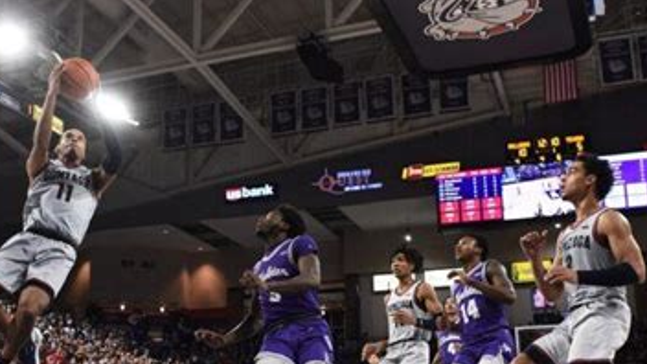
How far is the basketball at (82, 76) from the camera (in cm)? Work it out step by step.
Opposite edges: (79, 57), (79, 101)
Actual size ≈ 27.6 cm
Size in pixels = 101 − 57 = 44 px
Focal length ≈ 840 px
Distance from the camera = focal length × actual size / size in pixels = 840 × 27.6 / 44 = 526.9 cm
